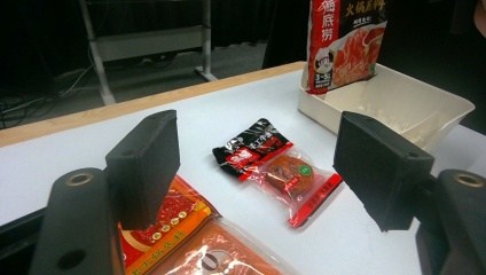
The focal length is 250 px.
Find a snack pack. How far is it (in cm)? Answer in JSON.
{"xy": [258, 157], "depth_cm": 35.1}
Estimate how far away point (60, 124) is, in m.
0.404
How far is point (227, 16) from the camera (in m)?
2.383
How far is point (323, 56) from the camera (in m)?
0.400
